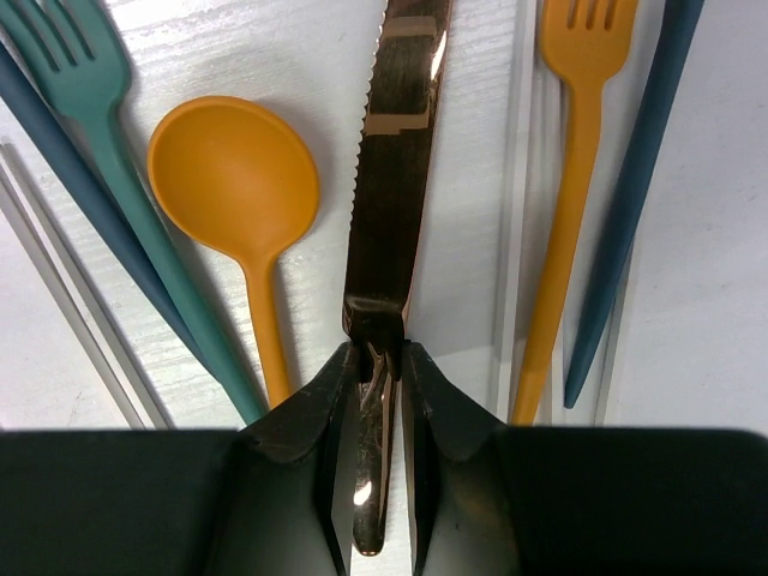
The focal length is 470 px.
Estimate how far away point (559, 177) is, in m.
0.126
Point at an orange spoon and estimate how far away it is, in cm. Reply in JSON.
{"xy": [233, 175], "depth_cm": 11.5}
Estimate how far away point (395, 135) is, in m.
0.118
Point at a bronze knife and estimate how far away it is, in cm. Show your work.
Location: (395, 181)
Edge pixels: (347, 270), (411, 278)
Apparent size = sqrt((411 - 347)^2 + (278 - 270)^2) = 64 px
Real size: about 1.8 cm
Distance from the camera = focal length * real size / apparent size = 470 * 1.8 / 64 = 13.2 cm
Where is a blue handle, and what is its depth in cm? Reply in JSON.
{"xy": [636, 181], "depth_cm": 12.2}
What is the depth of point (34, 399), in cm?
15.7
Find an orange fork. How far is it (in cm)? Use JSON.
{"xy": [588, 48], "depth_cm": 10.8}
